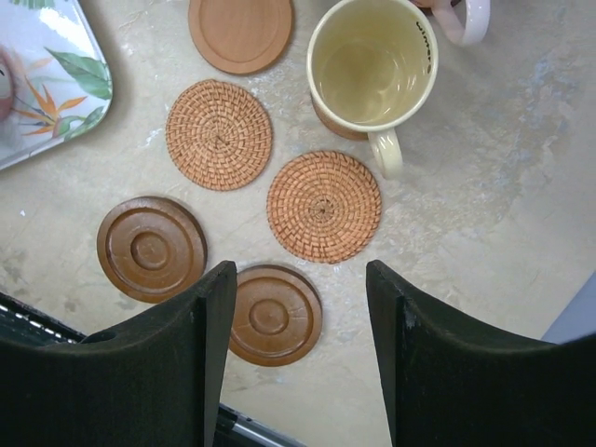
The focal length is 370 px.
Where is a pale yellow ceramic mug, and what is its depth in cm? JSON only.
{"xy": [371, 64], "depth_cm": 30.9}
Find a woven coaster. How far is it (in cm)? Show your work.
Position in the image: (218, 128)
Endpoints: (208, 188), (229, 83)
Span in pixels = √((229 - 208)² + (188 - 83)²) = 107 px
Physical span ≈ 9.7 cm
Depth = focal length · physical span / span in pixels = 370 · 9.7 / 107 = 33.5 cm
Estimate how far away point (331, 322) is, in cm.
37.8
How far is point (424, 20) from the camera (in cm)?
21.6
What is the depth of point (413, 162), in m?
0.336
